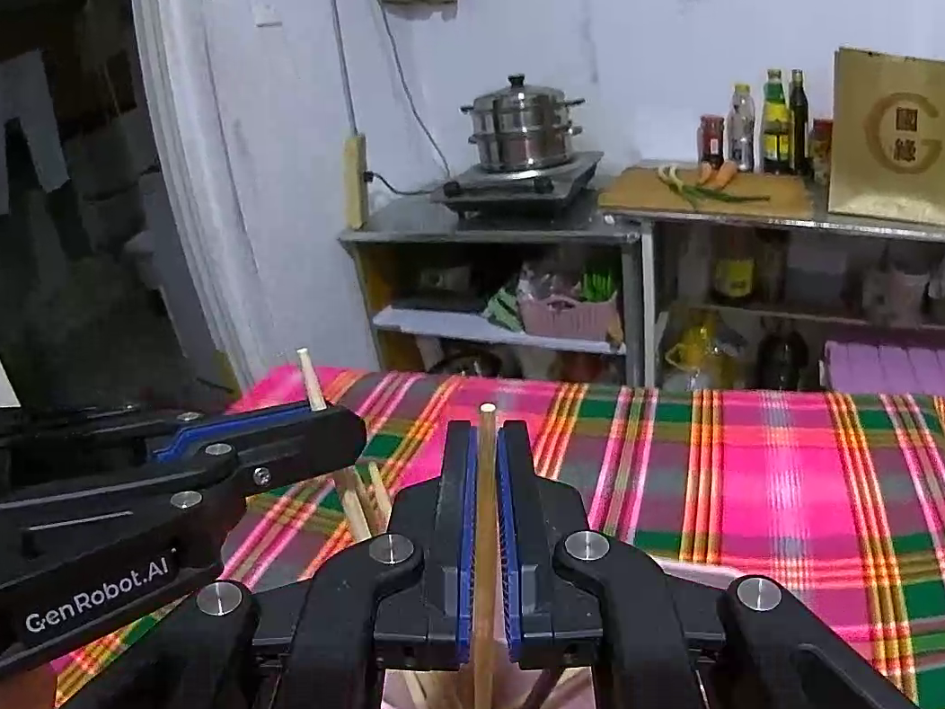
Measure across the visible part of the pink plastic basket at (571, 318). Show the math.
Physical span ≈ 22.0 cm
Opposite edges: (520, 314), (617, 321)
Span in pixels = √((617 - 520)² + (321 - 314)²) = 97 px
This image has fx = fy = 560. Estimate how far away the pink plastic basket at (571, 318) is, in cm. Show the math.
Depth = focal length × physical span / span in pixels = 560 × 22.0 / 97 = 127.0 cm
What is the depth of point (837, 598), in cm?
27.6
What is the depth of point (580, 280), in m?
1.196
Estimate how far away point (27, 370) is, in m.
2.123
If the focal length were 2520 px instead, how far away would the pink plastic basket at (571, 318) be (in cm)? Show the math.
Depth = focal length × physical span / span in pixels = 2520 × 22.0 / 97 = 571.5 cm
